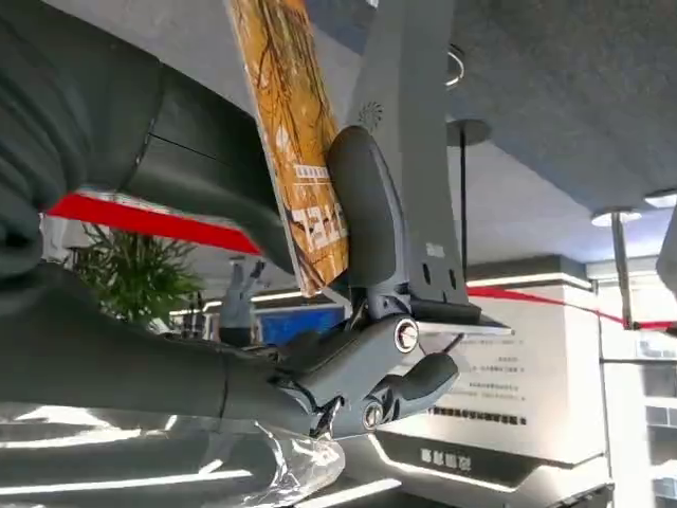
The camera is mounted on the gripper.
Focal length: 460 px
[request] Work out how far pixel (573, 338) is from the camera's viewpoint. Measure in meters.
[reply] ~4.63 meters
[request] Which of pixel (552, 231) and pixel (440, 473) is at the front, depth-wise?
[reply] pixel (552, 231)
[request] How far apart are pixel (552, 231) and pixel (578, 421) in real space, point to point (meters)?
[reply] ~1.99 meters
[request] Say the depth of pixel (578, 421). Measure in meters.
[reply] ~4.43 meters
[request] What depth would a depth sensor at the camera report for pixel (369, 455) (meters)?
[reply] ~5.59 meters
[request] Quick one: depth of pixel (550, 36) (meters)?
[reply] ~1.57 meters
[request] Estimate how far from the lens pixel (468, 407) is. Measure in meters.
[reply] ~5.08 meters
